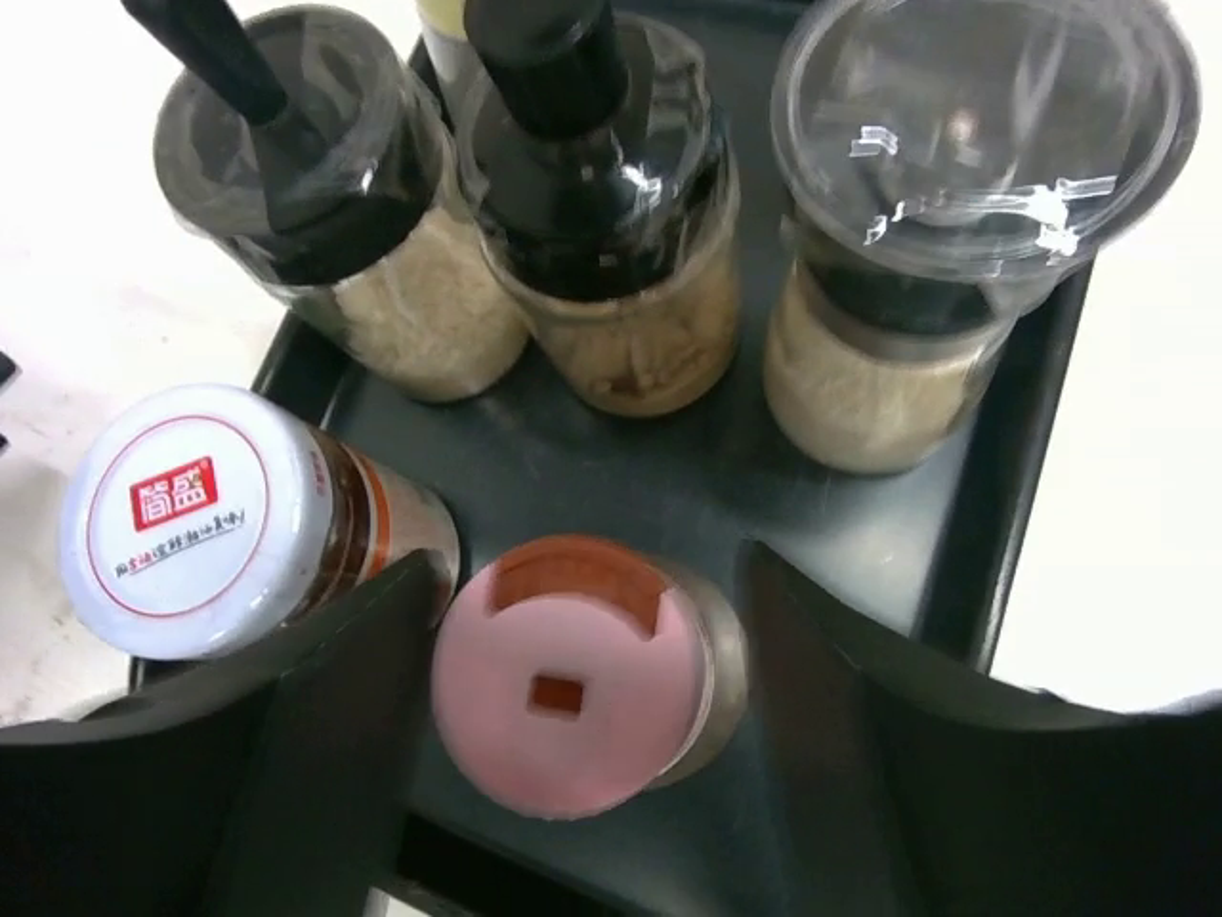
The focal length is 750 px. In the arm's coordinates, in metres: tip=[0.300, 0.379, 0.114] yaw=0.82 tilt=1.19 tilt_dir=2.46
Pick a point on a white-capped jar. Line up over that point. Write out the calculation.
White-capped jar: at (182, 516)
Going straight down, the gripper lands at: (589, 562)
Error right in the image: about -0.087 m
Error up in the image: about 0.013 m
Image right, in the arm's axes = (cos(yaw), sin(yaw)) = (cos(0.82), sin(0.82)) = (0.682, 0.731)
Image up, in the arm's axes = (-sin(yaw), cos(yaw)) = (-0.731, 0.682)
Move = error right * image right + error up * image up = -0.087 * (0.682, 0.731) + 0.013 * (-0.731, 0.682) = (-0.069, -0.055) m
Target = tip + move = (0.300, 0.379) + (-0.069, -0.055) = (0.231, 0.324) m
Length of the move = sqrt((-0.069)^2 + (-0.055)^2) = 0.088 m
Lined up to begin with (within 0.02 m)? 0.088 >= 0.02, so no
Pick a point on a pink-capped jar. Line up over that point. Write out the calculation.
Pink-capped jar: at (573, 703)
Going straight down, the gripper lands at: (589, 562)
Error right in the image: about 0.002 m
Error up in the image: about -0.027 m
Image right, in the arm's axes = (cos(yaw), sin(yaw)) = (cos(0.82), sin(0.82)) = (0.682, 0.731)
Image up, in the arm's axes = (-sin(yaw), cos(yaw)) = (-0.731, 0.682)
Move = error right * image right + error up * image up = 0.002 * (0.682, 0.731) + (-0.027) * (-0.731, 0.682) = (0.021, -0.017) m
Target = tip + move = (0.300, 0.379) + (0.021, -0.017) = (0.321, 0.362) m
Length of the move = sqrt(0.021^2 + (-0.017)^2) = 0.027 m
Lined up to begin with (within 0.02 m)? 0.027 >= 0.02, so no
